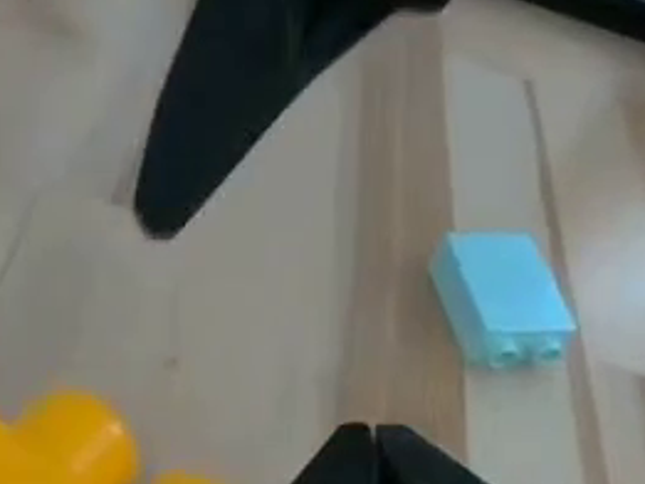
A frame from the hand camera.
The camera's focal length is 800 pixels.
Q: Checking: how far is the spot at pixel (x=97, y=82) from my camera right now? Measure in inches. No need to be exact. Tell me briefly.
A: Roughly 11 inches.
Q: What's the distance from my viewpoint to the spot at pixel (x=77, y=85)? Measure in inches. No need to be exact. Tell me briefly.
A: Somewhere near 11 inches.
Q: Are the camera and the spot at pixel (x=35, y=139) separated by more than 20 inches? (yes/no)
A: No
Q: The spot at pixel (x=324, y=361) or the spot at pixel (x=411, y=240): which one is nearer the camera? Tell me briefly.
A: That's the spot at pixel (x=324, y=361).
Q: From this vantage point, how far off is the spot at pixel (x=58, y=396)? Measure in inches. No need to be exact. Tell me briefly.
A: Maybe 6 inches.
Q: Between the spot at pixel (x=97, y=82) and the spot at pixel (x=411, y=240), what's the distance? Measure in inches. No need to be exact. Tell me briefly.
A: Approximately 5 inches.
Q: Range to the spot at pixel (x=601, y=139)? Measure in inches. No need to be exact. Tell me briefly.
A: I'd say 14 inches.
